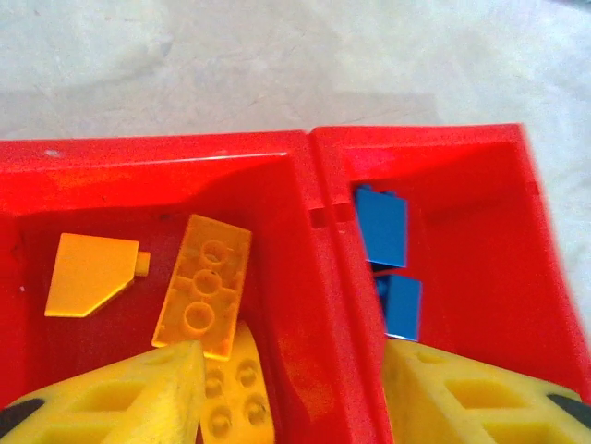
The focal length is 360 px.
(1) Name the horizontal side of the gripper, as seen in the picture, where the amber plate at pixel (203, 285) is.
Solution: Left.
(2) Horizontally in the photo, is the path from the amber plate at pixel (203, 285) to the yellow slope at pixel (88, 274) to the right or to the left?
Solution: Left.
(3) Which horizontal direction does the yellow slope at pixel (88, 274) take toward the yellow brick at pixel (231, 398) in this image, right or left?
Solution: Right.
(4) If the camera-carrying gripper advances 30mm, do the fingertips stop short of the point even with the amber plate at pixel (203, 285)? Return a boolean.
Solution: True
